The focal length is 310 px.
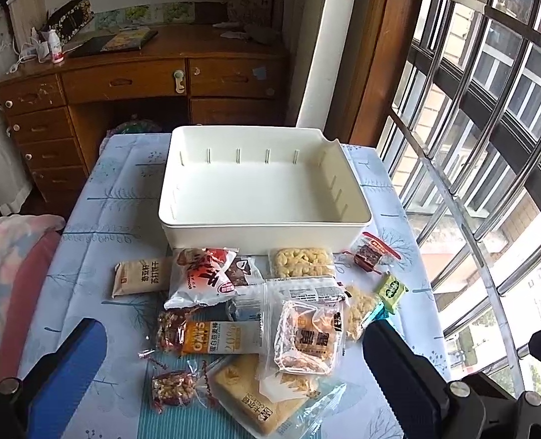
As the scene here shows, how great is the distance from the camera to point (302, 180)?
23.93 inches

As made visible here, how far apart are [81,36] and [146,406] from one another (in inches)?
59.23

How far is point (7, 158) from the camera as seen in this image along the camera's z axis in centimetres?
101.4

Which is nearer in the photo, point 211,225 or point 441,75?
point 211,225

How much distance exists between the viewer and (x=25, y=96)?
0.846 m

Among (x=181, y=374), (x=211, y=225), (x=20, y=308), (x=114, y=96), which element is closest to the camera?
(x=181, y=374)

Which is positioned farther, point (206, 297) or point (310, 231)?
point (310, 231)

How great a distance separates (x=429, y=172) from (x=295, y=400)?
55.5 centimetres

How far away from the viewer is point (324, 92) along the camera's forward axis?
83.3cm

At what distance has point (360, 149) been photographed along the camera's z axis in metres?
0.712

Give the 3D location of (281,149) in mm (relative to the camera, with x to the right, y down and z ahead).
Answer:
(23, -140, 607)

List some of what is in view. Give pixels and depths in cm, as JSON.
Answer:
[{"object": "beige cracker packet", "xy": [141, 278], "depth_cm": 39.6}, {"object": "white bin", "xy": [264, 236], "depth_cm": 43.0}, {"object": "orange oat bar", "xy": [219, 338], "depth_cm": 35.2}, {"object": "red-and-white pouch", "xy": [204, 278], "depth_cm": 35.5}, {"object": "green sachet", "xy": [392, 289], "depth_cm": 45.0}, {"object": "worktop", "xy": [94, 236], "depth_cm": 45.6}]

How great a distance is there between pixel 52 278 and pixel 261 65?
88.5 centimetres

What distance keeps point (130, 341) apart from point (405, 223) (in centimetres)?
52.4

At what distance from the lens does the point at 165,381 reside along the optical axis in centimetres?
30.6

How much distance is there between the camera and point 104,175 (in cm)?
55.4

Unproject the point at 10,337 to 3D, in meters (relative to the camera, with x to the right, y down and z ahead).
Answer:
(-0.514, 0.234, 0.418)

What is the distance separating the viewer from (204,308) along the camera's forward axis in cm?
40.8
